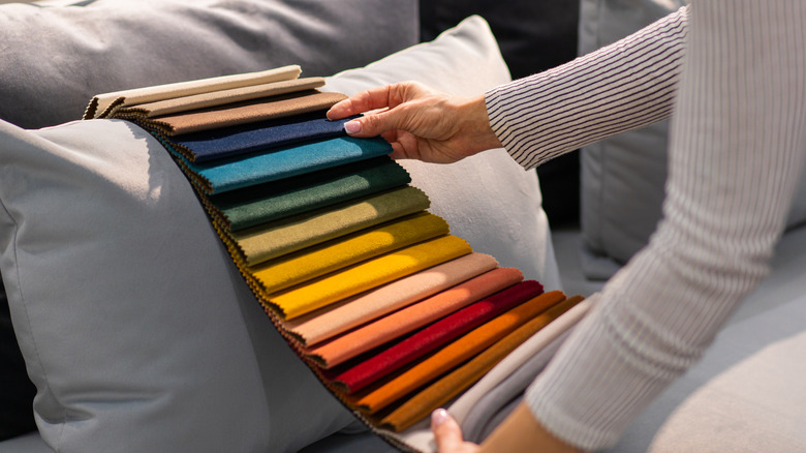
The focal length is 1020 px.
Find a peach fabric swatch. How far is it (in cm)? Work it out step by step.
Pixel: (385, 299)
Opposite edges: (292, 334), (493, 258)
Apparent span = √((493 − 292)² + (334 − 258)²) = 215 px
Physical span ≈ 19.2 cm
Depth = focal length × physical span / apparent span = 1020 × 19.2 / 215 = 91.1 cm
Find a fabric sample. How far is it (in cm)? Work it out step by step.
Pixel: (433, 336)
Opposite edges: (338, 384), (540, 284)
Apparent span = √((540 − 338)² + (384 − 284)²) = 225 px
Physical span ≈ 20.0 cm
Depth = focal length × physical span / apparent span = 1020 × 20.0 / 225 = 90.7 cm
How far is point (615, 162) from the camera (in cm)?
147.7
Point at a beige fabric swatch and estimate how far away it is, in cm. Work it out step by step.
Pixel: (185, 89)
Opposite edges: (88, 106), (301, 68)
Apparent span = √((301 − 88)² + (106 − 68)²) = 216 px
Physical span ≈ 20.7 cm
Depth = focal length × physical span / apparent span = 1020 × 20.7 / 216 = 97.8 cm
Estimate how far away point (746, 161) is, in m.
0.702
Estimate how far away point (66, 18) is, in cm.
103.7
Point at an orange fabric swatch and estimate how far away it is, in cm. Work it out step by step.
Pixel: (413, 315)
Opposite edges: (314, 359), (519, 270)
Apparent span = √((519 − 314)² + (359 − 270)²) = 223 px
Physical span ≈ 19.9 cm
Depth = focal length × physical span / apparent span = 1020 × 19.9 / 223 = 91.0 cm
